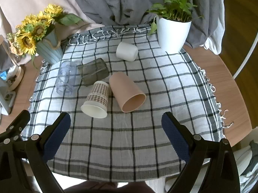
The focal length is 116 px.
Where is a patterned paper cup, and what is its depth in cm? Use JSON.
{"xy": [96, 100], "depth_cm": 28.7}
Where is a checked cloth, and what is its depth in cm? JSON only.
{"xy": [114, 138], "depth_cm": 27.8}
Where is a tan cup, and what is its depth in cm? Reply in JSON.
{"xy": [126, 93], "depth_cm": 27.9}
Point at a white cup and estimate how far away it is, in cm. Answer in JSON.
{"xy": [126, 50], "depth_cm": 39.9}
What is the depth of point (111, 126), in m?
0.300
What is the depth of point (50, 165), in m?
0.238
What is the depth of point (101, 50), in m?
0.501
